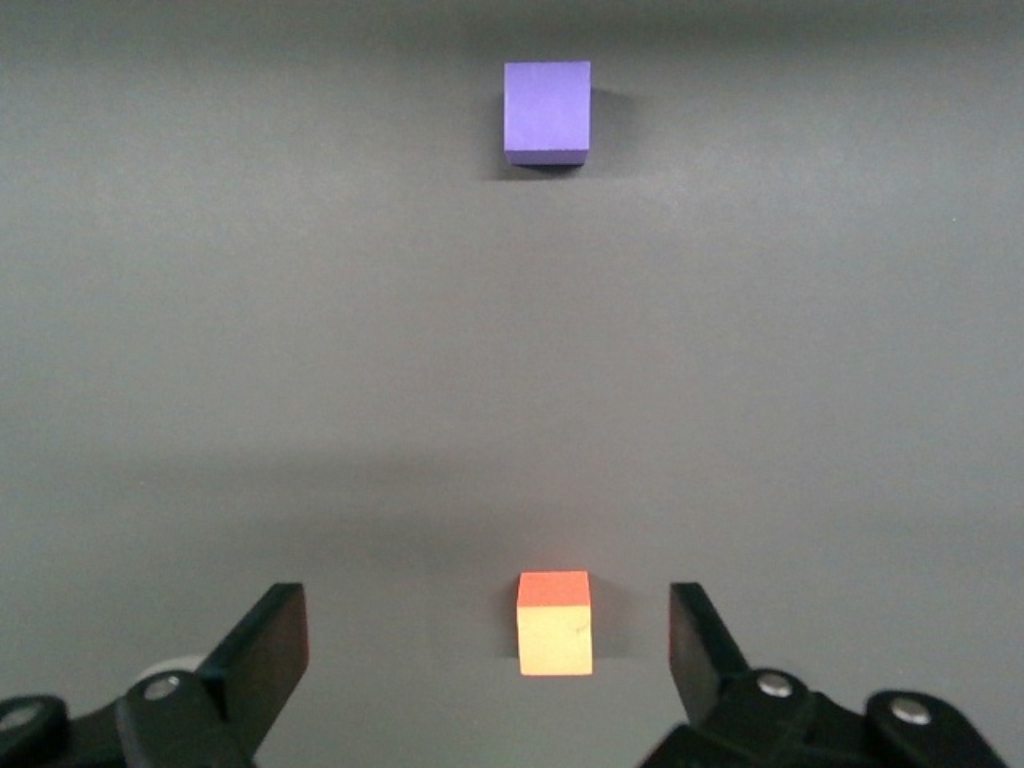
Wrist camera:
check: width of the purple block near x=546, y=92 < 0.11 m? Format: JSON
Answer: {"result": true}
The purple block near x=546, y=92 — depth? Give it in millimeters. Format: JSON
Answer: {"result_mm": 448}
